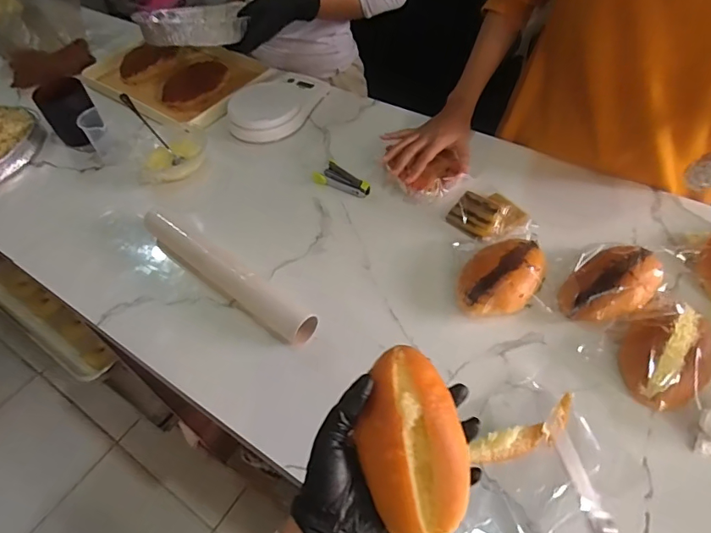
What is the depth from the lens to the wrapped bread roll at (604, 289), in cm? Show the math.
Edge pixels: (567, 317), (655, 254)
True span parallel to the image plane ≈ 12.9 cm
Apparent span = √((655 − 567)² + (317 − 254)²) = 108 px
Focal length ≈ 480 px
Distance = focal length × true span ÷ apparent span = 480 × 12.9 ÷ 108 = 57.3 cm
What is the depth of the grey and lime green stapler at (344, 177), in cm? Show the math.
Edge pixels: (313, 173), (370, 192)
True span parallel to the image plane ≈ 9.3 cm
Apparent span = √((370 − 313)² + (192 − 173)²) = 60 px
Distance = focal length × true span ÷ apparent span = 480 × 9.3 ÷ 60 = 74.4 cm
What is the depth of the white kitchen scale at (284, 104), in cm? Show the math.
Edge pixels: (226, 120), (330, 87)
True span parallel to the image plane ≈ 19.7 cm
Apparent span = √((330 − 226)² + (120 − 87)²) = 109 px
Distance = focal length × true span ÷ apparent span = 480 × 19.7 ÷ 109 = 86.8 cm
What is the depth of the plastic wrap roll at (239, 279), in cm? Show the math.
Edge pixels: (144, 216), (310, 337)
True span parallel to the image plane ≈ 27.3 cm
Apparent span = √((310 − 144)² + (337 − 216)²) = 205 px
Distance = focal length × true span ÷ apparent span = 480 × 27.3 ÷ 205 = 63.9 cm
